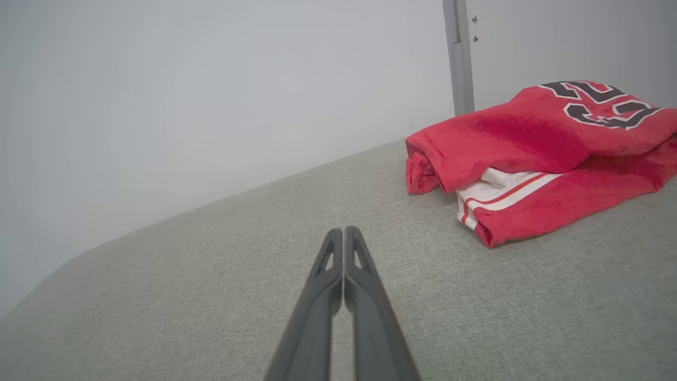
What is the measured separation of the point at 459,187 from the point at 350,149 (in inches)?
17.07

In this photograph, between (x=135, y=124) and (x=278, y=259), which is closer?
(x=278, y=259)

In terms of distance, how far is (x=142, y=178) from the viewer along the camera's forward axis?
66.3cm

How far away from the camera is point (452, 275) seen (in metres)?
0.202

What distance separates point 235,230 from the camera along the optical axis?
358 mm

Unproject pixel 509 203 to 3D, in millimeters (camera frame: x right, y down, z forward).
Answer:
(149, 12, 222)

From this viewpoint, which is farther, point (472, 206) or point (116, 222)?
point (116, 222)

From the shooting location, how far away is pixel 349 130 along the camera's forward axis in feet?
2.078

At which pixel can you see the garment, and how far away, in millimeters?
(534, 153), 236 millimeters

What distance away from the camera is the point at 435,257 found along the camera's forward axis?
219 millimetres

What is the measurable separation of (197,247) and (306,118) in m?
0.376

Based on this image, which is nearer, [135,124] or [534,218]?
[534,218]

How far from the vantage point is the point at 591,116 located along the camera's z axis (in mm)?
231

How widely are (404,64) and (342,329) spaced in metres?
0.547

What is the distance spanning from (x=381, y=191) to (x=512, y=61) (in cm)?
56.2

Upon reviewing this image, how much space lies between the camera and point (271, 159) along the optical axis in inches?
26.04

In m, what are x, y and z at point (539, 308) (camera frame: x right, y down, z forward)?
(0.132, 0.076, 0.164)

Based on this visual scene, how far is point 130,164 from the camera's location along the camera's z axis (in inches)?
25.43
